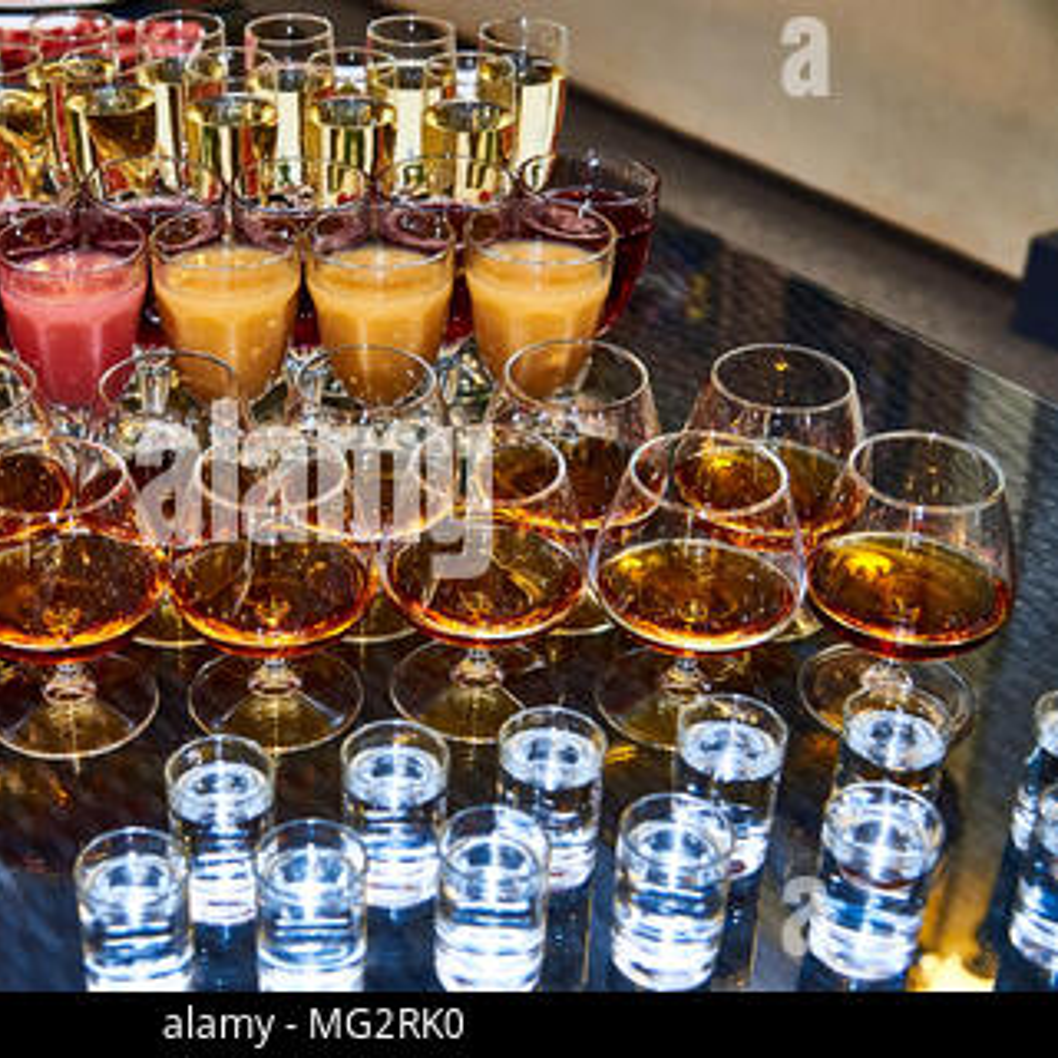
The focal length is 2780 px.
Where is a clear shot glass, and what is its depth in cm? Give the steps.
Pixel: (874, 881)
Endpoints: (854, 980), (891, 785)
Apparent size = sqrt((891 - 854)**2 + (980 - 785)**2) = 198 px
Real size ~ 7.1 cm
Distance from the camera = focal length * real size / apparent size = 2780 * 7.1 / 198 = 99.7 cm
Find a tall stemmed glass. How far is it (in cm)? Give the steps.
Pixel: (692, 573)
Endpoints: (639, 742), (735, 438)
Apparent size = sqrt((735 - 639)**2 + (742 - 438)**2) = 319 px
Real size ~ 12.4 cm
Distance from the camera = focal length * real size / apparent size = 2780 * 12.4 / 319 = 108.1 cm
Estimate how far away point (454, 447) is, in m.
1.100
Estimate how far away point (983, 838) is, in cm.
103.3
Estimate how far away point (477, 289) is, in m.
1.238
